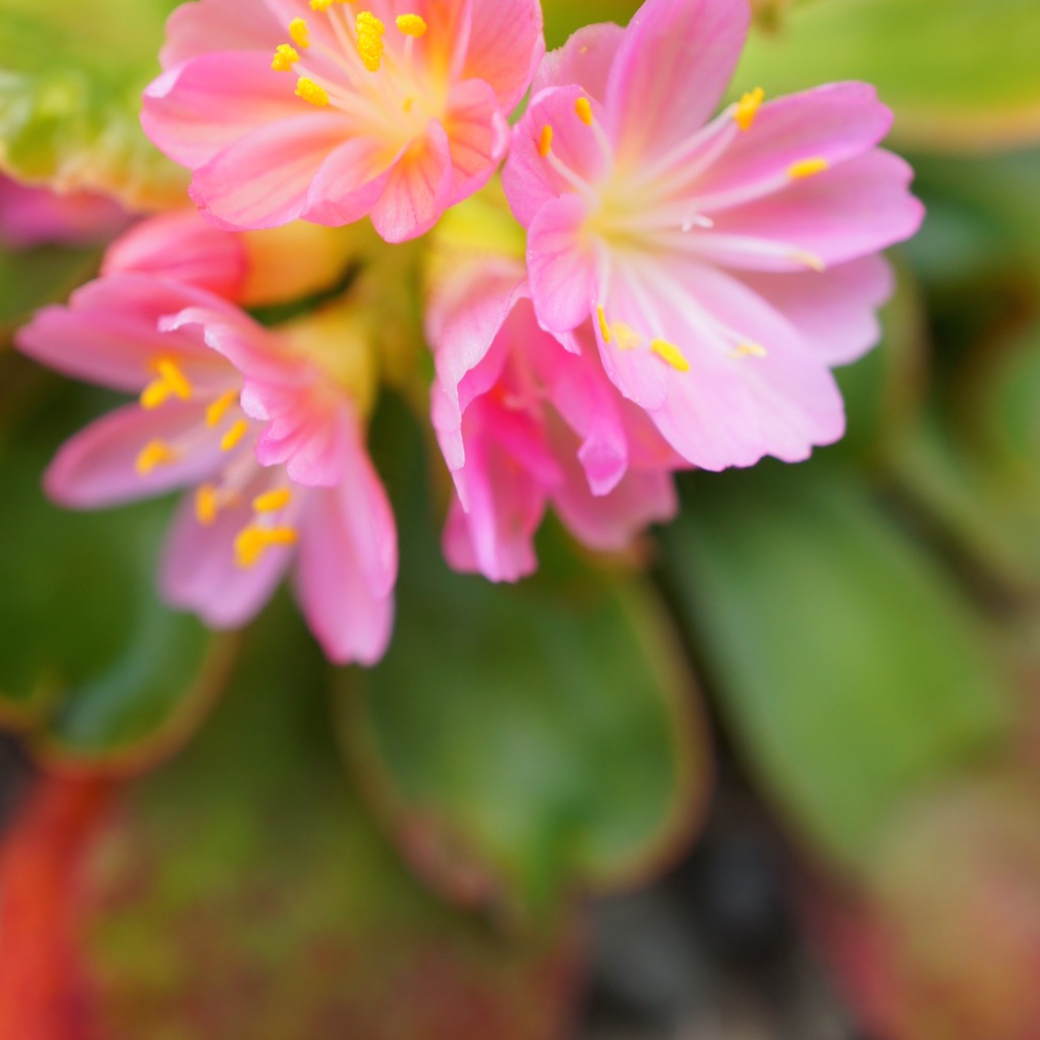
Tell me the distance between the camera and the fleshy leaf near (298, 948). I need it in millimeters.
174 millimeters

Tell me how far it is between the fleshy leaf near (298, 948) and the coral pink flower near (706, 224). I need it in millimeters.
68 millimeters

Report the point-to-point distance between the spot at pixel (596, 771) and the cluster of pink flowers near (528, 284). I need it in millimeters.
59 millimeters

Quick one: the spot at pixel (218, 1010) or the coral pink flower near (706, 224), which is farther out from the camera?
the spot at pixel (218, 1010)

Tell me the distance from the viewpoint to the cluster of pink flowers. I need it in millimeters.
128 millimeters

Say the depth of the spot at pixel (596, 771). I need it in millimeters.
176 millimeters

